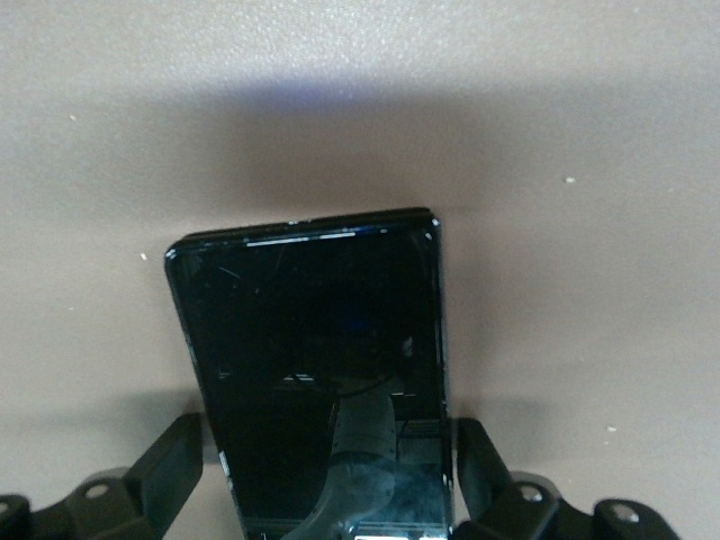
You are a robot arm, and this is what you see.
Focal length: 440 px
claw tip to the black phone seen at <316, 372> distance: 5 cm
